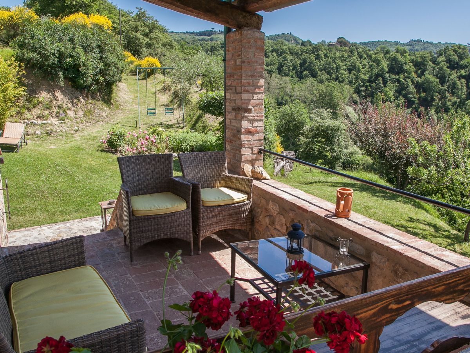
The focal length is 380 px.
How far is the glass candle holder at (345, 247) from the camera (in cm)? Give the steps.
Edge pixels: (344, 238), (344, 255)
Real span ~ 11.8 cm
Apparent span = 255 - 238 = 17 px
Depth = focal length * real span / apparent span = 380 * 11.8 / 17 = 263.8 cm
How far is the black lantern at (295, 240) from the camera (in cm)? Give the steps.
Edge pixels: (296, 222), (295, 254)
Real span ~ 22.7 cm
Apparent span = sqrt((296 - 295)**2 + (254 - 222)**2) = 32 px
Depth = focal length * real span / apparent span = 380 * 22.7 / 32 = 269.6 cm
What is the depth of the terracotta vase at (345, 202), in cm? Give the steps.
Edge pixels: (345, 187), (341, 217)
Real span ~ 24.1 cm
Apparent span = sqrt((345 - 341)**2 + (217 - 187)**2) = 30 px
Depth = focal length * real span / apparent span = 380 * 24.1 / 30 = 305.3 cm
